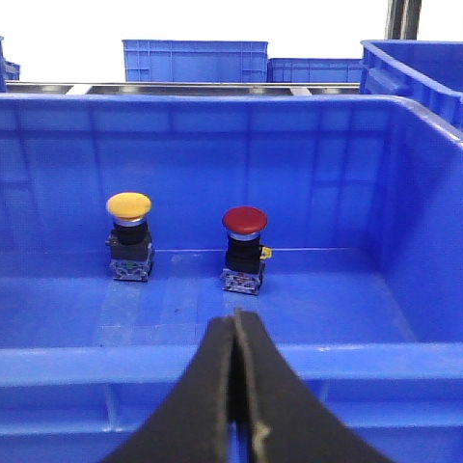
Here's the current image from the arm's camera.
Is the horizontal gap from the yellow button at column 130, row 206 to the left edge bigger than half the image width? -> no
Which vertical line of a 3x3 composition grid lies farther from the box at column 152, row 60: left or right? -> right
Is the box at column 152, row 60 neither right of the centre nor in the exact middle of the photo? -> yes
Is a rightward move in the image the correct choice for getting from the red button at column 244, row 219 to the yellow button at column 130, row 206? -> no
